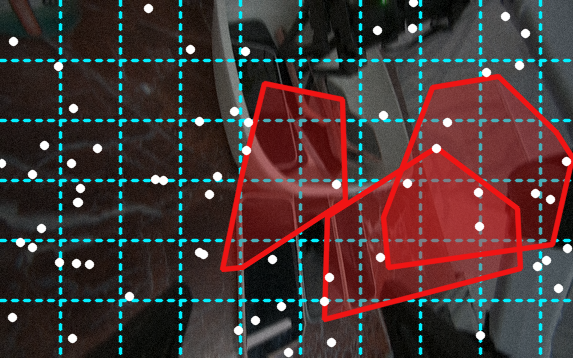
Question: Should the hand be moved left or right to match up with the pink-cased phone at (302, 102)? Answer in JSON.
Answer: {"result": "right"}

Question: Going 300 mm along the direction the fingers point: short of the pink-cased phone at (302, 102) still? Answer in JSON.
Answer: {"result": false}

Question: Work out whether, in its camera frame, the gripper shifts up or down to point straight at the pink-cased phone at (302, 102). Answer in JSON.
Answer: {"result": "up"}

